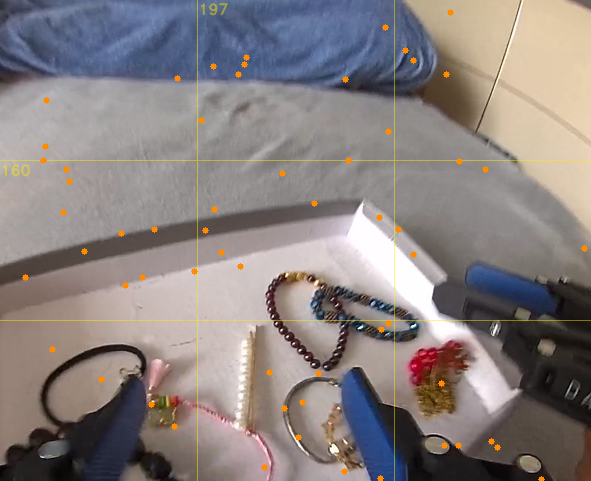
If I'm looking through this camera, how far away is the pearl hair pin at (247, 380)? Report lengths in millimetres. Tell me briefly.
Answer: That's 169 mm.
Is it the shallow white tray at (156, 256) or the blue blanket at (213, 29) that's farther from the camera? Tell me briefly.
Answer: The more distant is the blue blanket.
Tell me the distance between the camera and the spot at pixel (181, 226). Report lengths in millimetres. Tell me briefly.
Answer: I'd say 202 mm.
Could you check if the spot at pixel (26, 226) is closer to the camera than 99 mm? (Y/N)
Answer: N
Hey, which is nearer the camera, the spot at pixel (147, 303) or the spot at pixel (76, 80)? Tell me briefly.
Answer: That's the spot at pixel (147, 303).
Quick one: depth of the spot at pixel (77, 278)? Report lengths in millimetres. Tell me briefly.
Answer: 176 mm, roughly.
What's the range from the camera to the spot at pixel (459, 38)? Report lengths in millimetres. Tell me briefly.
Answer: Depth: 1322 mm.
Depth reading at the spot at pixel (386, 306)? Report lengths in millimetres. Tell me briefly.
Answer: 232 mm.
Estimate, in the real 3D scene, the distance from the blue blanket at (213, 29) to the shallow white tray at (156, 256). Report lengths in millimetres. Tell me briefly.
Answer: approx 732 mm
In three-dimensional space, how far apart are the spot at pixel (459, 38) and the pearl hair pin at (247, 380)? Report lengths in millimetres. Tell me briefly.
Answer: I'd say 1756 mm.
